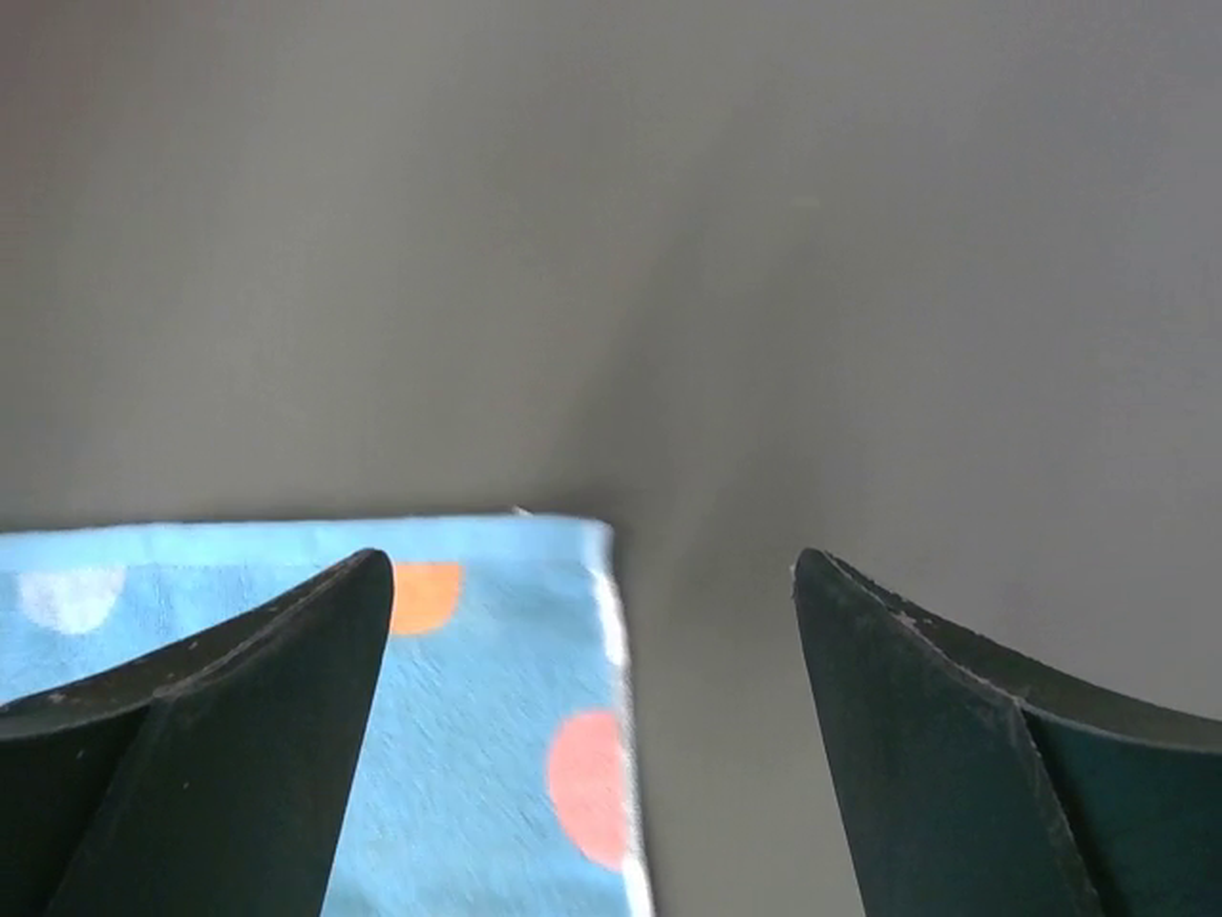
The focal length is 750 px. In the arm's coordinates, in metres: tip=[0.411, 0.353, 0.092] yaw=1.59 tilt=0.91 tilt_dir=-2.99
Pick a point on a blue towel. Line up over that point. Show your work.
Blue towel: at (493, 791)
Where the gripper would land: (635, 539)
Gap right in the picture ≈ -0.043 m
Gap up in the picture ≈ -0.077 m
Picture right, in the arm's axes = (cos(yaw), sin(yaw)) = (cos(1.59), sin(1.59)) = (-0.019, 1.000)
Picture up, in the arm's axes = (-sin(yaw), cos(yaw)) = (-1.000, -0.019)
Move = gap right · picture right + gap up · picture up = -0.043 · (-0.019, 1.000) + (-0.077) · (-1.000, -0.019) = (0.078, -0.042) m
Target = tip + move = (0.411, 0.353) + (0.078, -0.042) = (0.489, 0.311) m
Distance to move = √(0.078² + (-0.042)²) = 0.089 m
Already lined up (within 0.02 m)? 0.089 ≥ 0.02, so no
